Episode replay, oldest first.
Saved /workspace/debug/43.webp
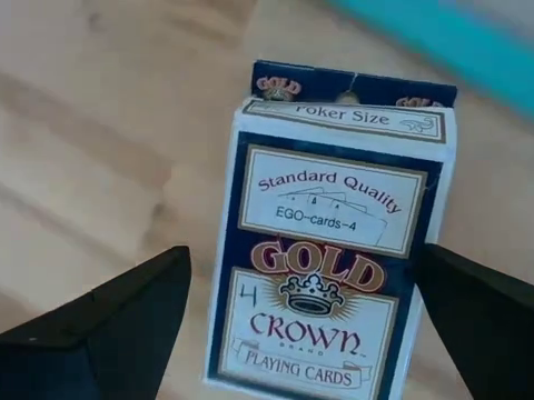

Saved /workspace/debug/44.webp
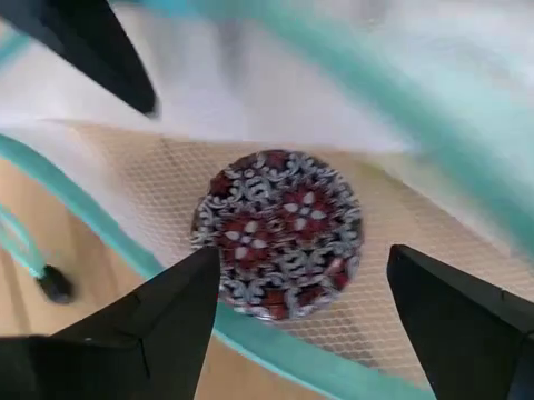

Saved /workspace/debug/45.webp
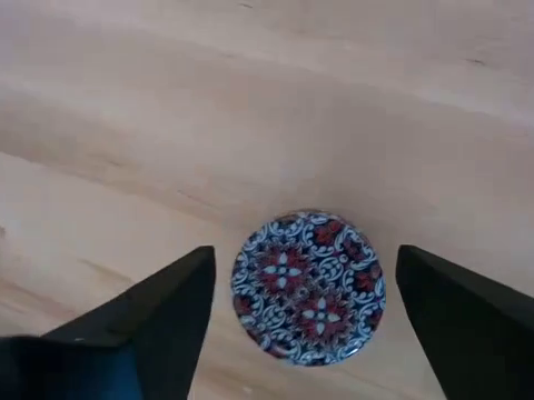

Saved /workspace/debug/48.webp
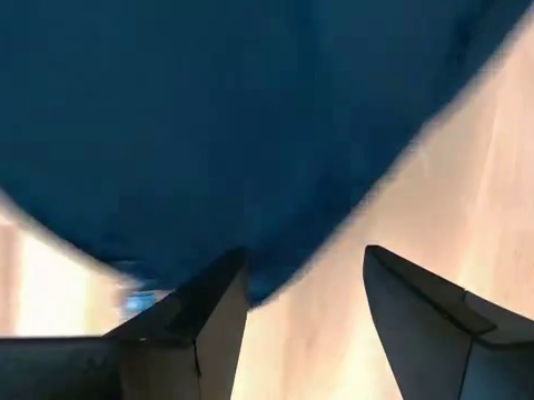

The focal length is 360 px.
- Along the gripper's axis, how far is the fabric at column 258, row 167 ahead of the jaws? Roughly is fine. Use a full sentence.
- The fabric at column 258, row 167 lies ahead of the gripper tips, along the gripper axis, by 4 in.
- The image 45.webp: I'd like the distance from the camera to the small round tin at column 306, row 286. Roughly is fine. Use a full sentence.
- By my estimate, the small round tin at column 306, row 286 is 6 in from the camera.
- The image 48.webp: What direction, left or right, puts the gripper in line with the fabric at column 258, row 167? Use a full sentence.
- For alignment with the fabric at column 258, row 167, the direction of travel is left.
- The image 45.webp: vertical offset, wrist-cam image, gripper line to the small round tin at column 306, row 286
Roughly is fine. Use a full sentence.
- In the wrist camera image, the vertical offset of the small round tin at column 306, row 286 from the gripper's pointing line is 1 in down.
